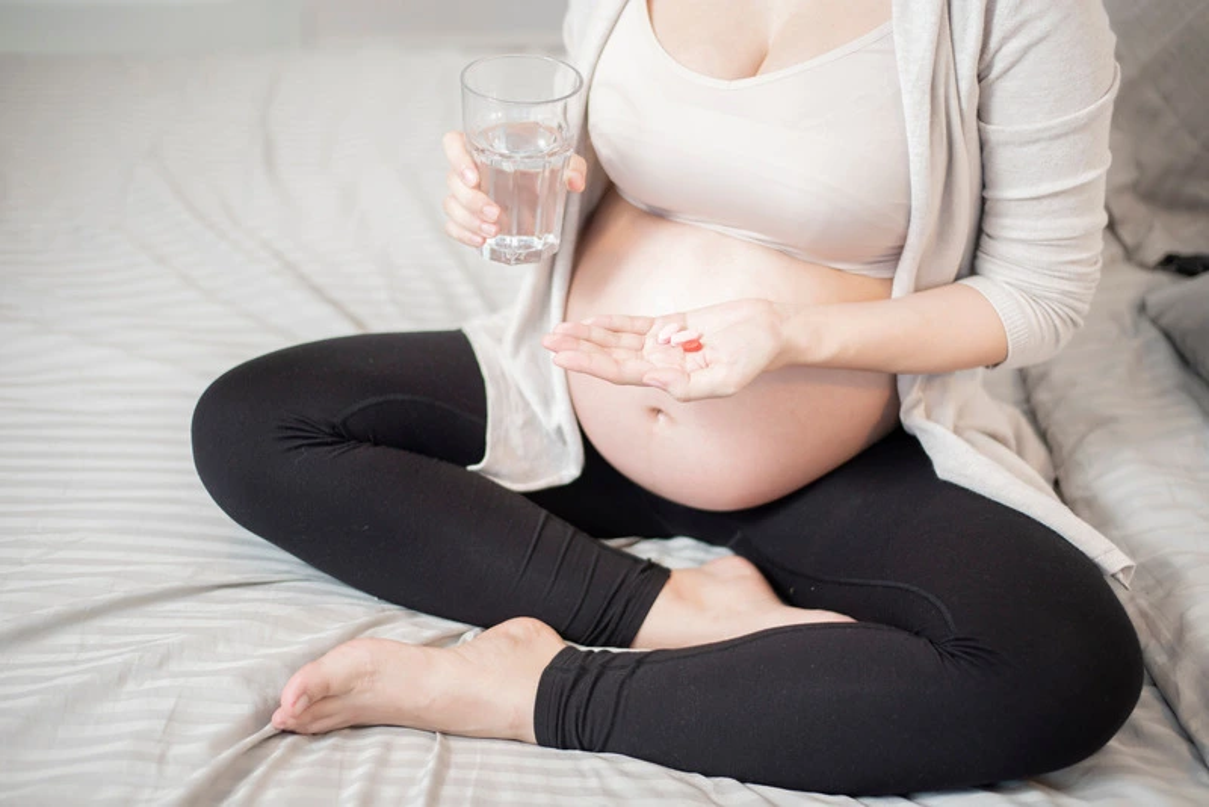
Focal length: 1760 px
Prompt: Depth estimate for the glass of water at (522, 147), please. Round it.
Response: 1.19 m

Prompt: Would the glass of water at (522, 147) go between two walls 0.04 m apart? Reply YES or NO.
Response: NO

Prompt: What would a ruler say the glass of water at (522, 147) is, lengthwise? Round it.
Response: 0.14 m

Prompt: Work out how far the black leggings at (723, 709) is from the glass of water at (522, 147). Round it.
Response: 0.40 m

